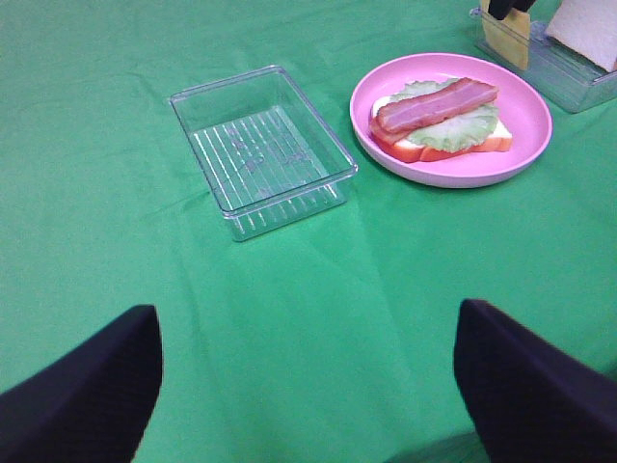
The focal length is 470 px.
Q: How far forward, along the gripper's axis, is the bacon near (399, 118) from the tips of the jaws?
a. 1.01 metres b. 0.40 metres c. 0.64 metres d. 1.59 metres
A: b.
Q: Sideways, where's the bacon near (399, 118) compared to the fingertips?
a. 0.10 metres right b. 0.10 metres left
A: a.
